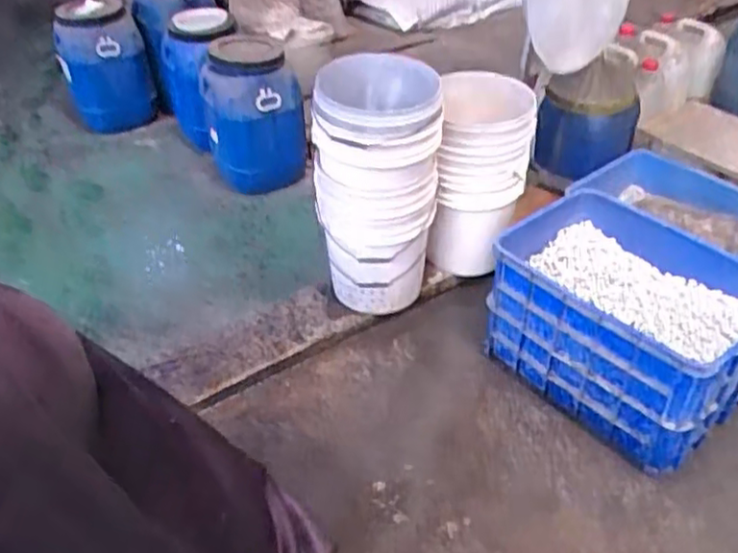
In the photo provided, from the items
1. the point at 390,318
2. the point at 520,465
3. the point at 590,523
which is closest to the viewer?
the point at 590,523

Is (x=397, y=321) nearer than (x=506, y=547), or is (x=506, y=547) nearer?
(x=506, y=547)

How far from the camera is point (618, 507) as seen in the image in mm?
1535

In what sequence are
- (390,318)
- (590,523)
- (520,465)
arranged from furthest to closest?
(390,318), (520,465), (590,523)

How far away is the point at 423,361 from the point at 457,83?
2.512 feet

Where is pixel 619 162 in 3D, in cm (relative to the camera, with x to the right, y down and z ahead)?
(82.0, -37.3, 222.7)

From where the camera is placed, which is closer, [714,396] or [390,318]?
[714,396]

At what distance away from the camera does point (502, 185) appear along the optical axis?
1868 mm

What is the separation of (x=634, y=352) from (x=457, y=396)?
50.6cm

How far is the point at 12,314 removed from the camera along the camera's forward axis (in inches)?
8.06

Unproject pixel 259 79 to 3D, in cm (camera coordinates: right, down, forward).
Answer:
(-35.7, -64.8, 227.8)

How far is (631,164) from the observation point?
2.205m

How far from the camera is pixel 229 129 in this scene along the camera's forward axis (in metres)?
2.438

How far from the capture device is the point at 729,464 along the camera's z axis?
1584 millimetres

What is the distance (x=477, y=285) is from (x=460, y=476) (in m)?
0.624

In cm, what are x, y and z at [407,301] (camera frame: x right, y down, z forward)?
(11.3, 7.3, 198.6)

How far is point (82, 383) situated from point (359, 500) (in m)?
1.468

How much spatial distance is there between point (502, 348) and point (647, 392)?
40.9 cm

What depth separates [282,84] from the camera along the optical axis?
2.282 meters

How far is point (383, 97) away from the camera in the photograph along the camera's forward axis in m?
1.613

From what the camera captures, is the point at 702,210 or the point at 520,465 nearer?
the point at 520,465

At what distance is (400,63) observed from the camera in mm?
1582

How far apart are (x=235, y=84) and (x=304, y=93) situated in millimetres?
301
